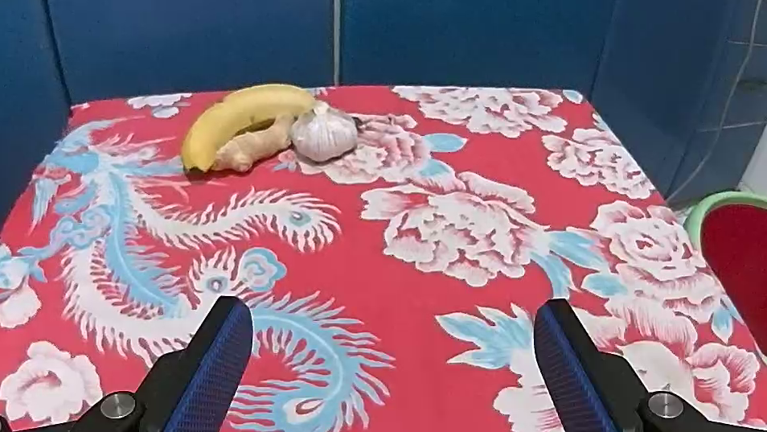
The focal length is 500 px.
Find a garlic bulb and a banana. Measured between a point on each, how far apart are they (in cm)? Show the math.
Garlic bulb: at (326, 134), depth ≈ 39.7 cm
Banana: at (254, 105), depth ≈ 43.2 cm
Difference across the image ≈ 7.7 cm
Depth difference = 43.2 - 39.7 = 3.5 cm
Total distance = √(difference across the image² + depth difference²) = √(7.7² + 3.5²) = 8.5 cm
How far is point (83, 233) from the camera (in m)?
0.324
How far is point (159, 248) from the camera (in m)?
0.320
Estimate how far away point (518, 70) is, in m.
0.770
